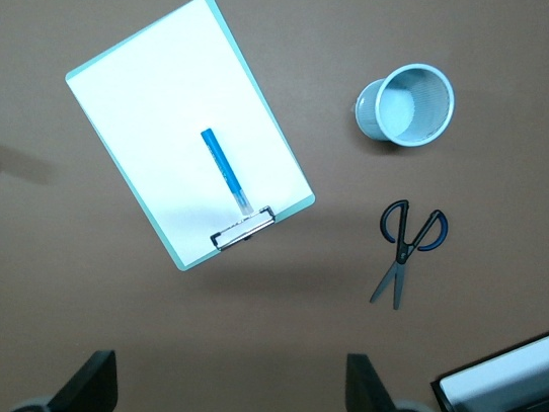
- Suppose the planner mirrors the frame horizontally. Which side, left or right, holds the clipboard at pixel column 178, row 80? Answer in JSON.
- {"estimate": "right"}
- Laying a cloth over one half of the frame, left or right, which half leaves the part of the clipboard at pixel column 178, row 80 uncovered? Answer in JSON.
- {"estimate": "right"}
